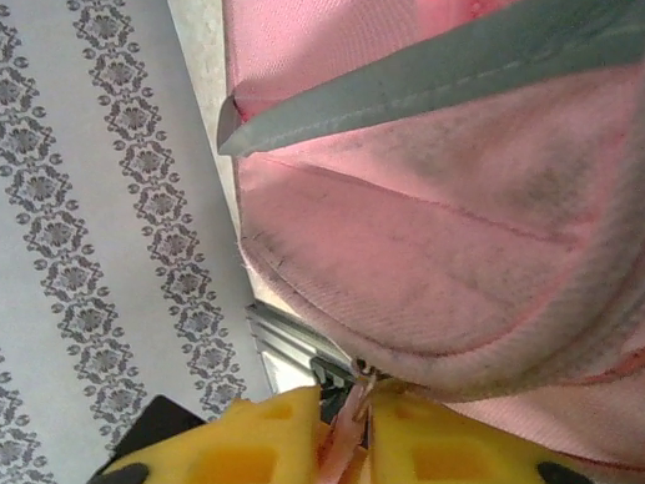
greater camera distance (the point at <268, 298>, the point at <243, 338>): point at <243, 338>
point-to-point distance the point at <159, 271>–the point at <268, 298> (metres): 0.167
range the point at <19, 5> to the point at <137, 124> (metres): 0.185
range to the point at <137, 124> (metres): 0.658
